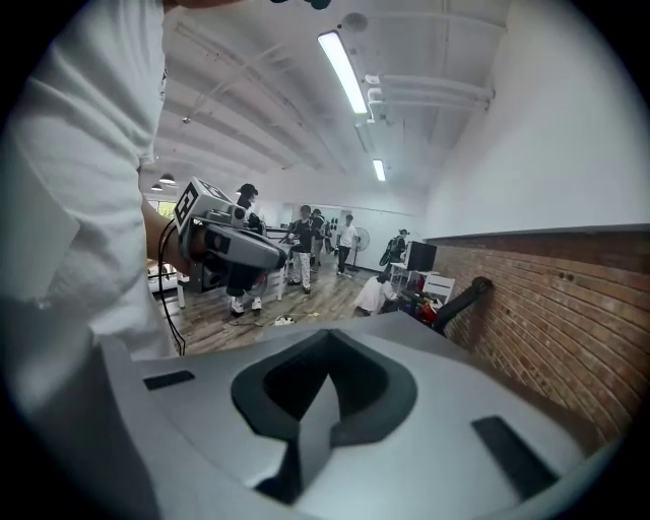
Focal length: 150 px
- range delta point (354,297) minus point (459,315): 153 cm
- farther object (point (467,287) | point (389,213)): point (389,213)
- point-to-point distance point (354,297)–point (389,213): 311 cm
- measured depth of point (257,122): 281 cm
- point (438,230) camera distance: 271 cm
- direct distance point (459,315)–point (467,287): 34 cm
- Distance (point (257,122), point (410,158)): 377 cm
